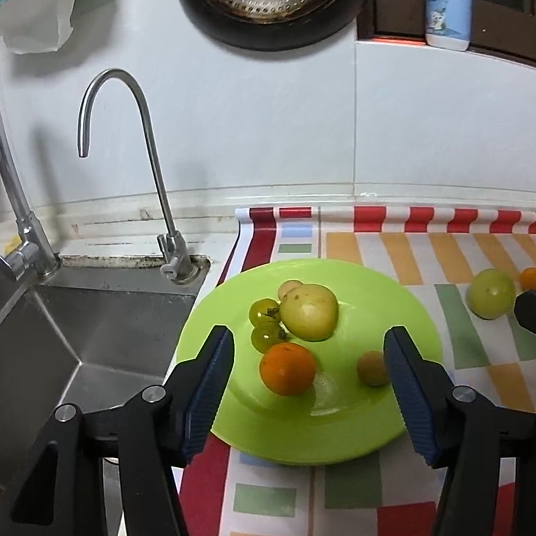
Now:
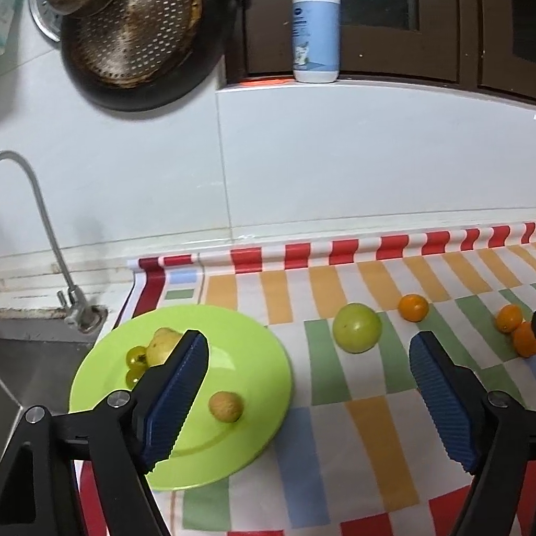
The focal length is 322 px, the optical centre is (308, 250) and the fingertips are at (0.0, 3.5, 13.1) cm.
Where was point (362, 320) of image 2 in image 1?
[500, 286]
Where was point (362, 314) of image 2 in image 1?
[500, 280]
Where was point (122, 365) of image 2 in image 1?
[244, 320]
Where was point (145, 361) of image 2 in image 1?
[277, 315]
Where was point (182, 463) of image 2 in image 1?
[318, 433]
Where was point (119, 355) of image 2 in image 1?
[240, 308]
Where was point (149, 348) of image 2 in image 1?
[286, 300]
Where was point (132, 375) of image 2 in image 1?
[260, 332]
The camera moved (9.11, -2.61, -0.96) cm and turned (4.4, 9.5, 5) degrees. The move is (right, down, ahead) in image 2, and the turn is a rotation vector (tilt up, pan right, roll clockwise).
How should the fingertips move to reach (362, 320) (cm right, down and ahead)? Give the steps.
In image 1: (500, 286)
Lens distortion: too large to triangulate
Depth ≈ 30.3 cm
Right of the camera ≈ 5.2 cm
Down from the camera ≈ 6.7 cm
From the fingertips = (right, down, depth) - fingertips = (5.2, 6.7, 30.3) - (0.0, 3.5, 13.1) = (5.2, 3.2, 17.2) cm
Between the fingers? no
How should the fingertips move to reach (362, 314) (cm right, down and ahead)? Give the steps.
In image 1: (500, 280)
Lens distortion: too large to triangulate
Depth ≈ 30.6 cm
Right of the camera = (x - centre x) · depth / focal length = (362 - 308) · 30.6 / 322 = 5.1 cm
Down from the camera = (y - centre y) · depth / focal length = (314 - 250) · 30.6 / 322 = 6.1 cm
From the fingertips = (right, down, depth) - fingertips = (5.1, 6.1, 30.6) - (0.0, 3.5, 13.1) = (5.1, 2.6, 17.5) cm
Between the fingers? no
